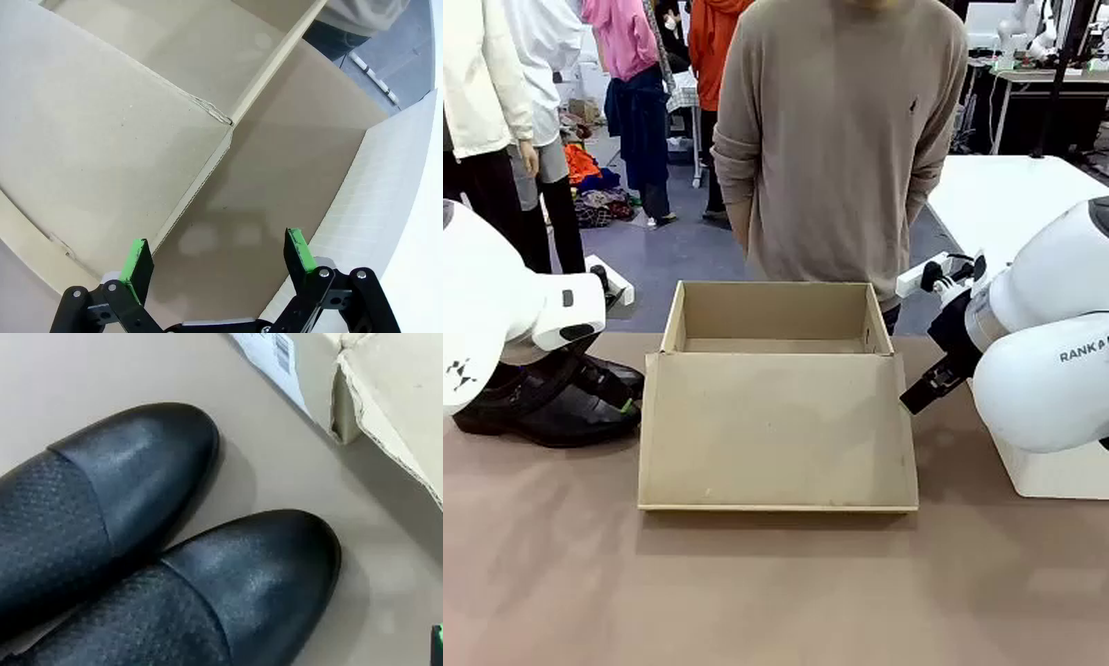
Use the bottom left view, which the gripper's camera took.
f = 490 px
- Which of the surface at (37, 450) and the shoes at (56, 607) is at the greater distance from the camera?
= surface at (37, 450)
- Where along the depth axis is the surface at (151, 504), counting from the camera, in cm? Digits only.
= 23.2
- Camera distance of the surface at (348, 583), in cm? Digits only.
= 23.8
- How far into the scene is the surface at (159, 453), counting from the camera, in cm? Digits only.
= 23.5
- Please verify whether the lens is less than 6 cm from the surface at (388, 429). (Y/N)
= N
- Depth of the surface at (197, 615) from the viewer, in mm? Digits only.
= 210
